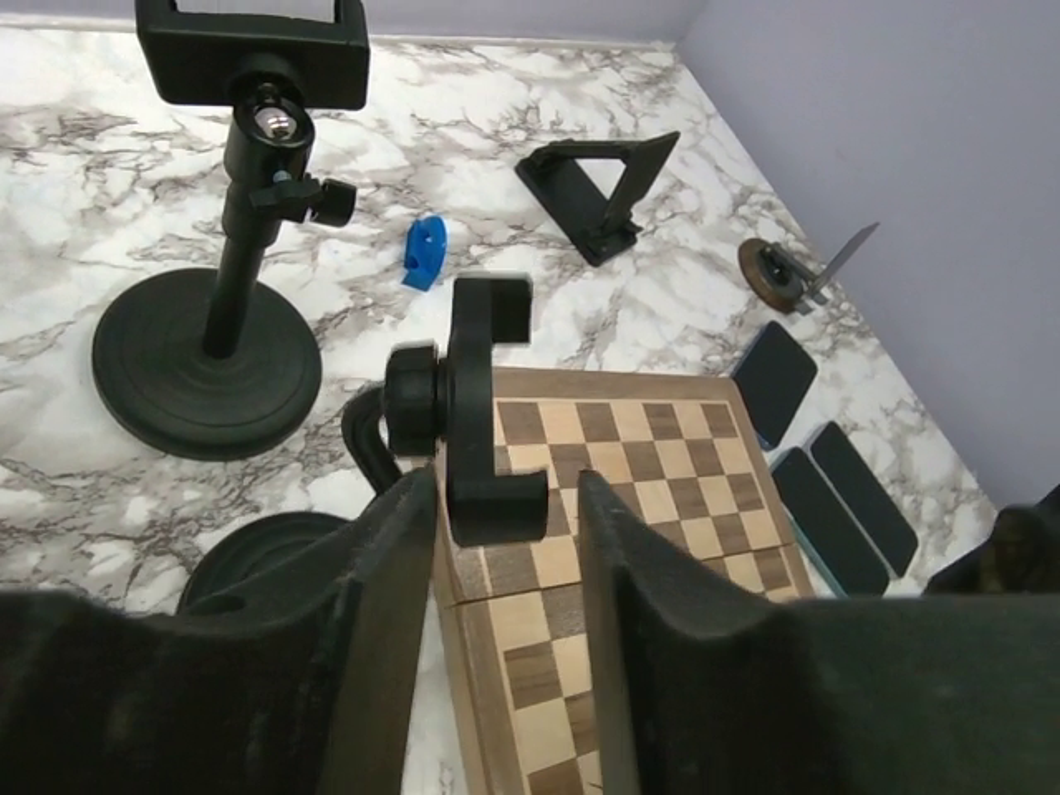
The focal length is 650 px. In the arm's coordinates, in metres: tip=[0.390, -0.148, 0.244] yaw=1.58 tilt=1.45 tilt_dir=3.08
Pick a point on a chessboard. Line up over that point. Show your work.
Chessboard: at (671, 443)
Where the gripper would land: (496, 495)
Gap right in the image: about 0.232 m
Gap up in the image: about 0.166 m
Image right, in the arm's axes = (cos(yaw), sin(yaw)) = (cos(1.58), sin(1.58)) = (-0.009, 1.000)
Image up, in the arm's axes = (-sin(yaw), cos(yaw)) = (-1.000, -0.009)
Move = gap right * image right + gap up * image up = 0.232 * (-0.009, 1.000) + 0.166 * (-1.000, -0.009) = (-0.168, 0.231) m
New position = tip + move = (0.390, -0.148) + (-0.168, 0.231) = (0.222, 0.083) m
Distance to move = sqrt((-0.168)^2 + 0.231^2) = 0.286 m
Already lined up (within 0.02 m)? 0.286 >= 0.02, so no
